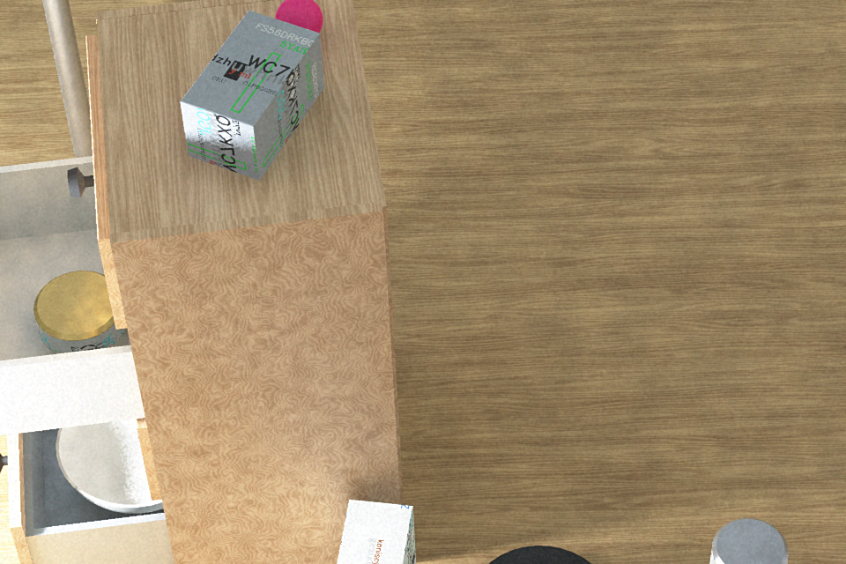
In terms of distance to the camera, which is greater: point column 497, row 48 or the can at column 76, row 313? Point column 497, row 48
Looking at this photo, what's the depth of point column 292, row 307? Around 2.03 m
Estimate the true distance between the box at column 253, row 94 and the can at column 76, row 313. Around 0.36 m
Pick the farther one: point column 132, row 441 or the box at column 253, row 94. Point column 132, row 441
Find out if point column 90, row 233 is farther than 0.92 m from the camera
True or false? True
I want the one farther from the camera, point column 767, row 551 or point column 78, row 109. Point column 78, row 109
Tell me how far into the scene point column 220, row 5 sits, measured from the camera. Around 2.11 m
